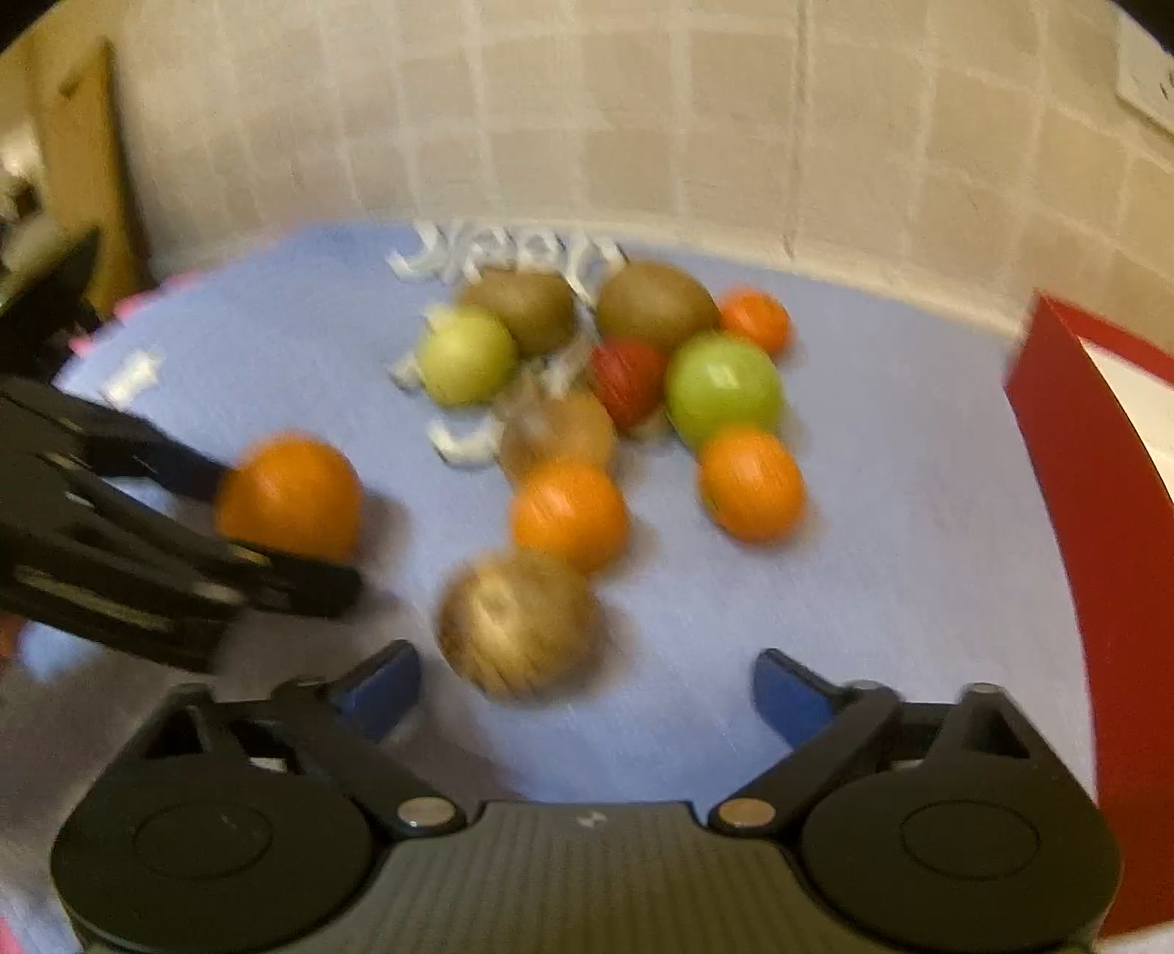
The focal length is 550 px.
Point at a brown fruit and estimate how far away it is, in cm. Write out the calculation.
Location: (518, 621)
Endpoints: (445, 659), (590, 586)
Size in the image = √((590 - 445)² + (659 - 586)²) = 162 px
Real size ≈ 4.4 cm
Depth = focal length · real size / size in the image = 550 · 4.4 / 162 = 14.9 cm
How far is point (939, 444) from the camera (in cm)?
21.9
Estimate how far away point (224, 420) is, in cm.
22.3
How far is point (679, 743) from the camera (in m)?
0.139
